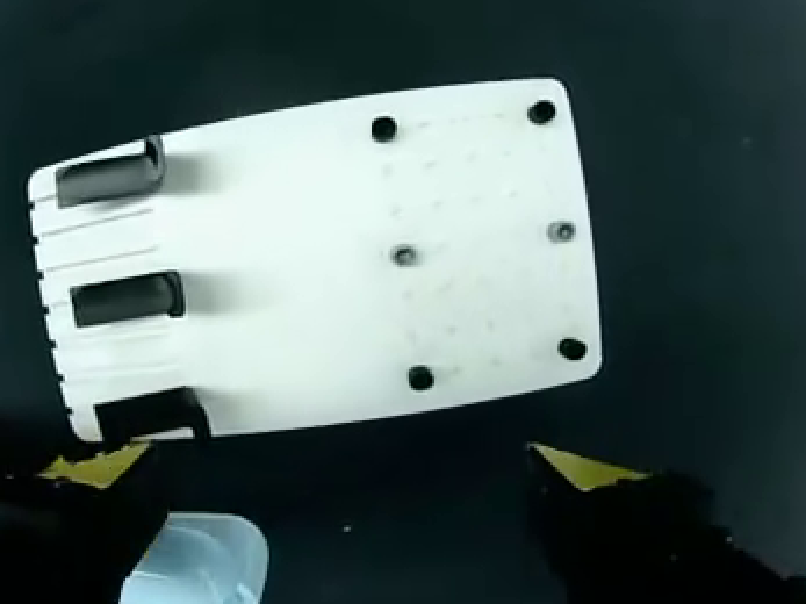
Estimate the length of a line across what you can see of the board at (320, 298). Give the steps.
True span ~ 15.9 cm
Endpoints: (293, 108), (338, 423)
Span in pixels = sqrt((338 - 293)**2 + (423 - 108)**2) = 318 px
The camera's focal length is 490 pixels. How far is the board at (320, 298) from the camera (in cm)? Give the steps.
Depth = focal length * true span / span in pixels = 490 * 15.9 / 318 = 24.5 cm
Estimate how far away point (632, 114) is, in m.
0.231
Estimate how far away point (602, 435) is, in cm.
24.4
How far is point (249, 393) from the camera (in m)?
0.241
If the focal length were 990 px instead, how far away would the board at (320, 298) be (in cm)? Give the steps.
Depth = focal length * true span / span in pixels = 990 * 15.9 / 318 = 49.5 cm
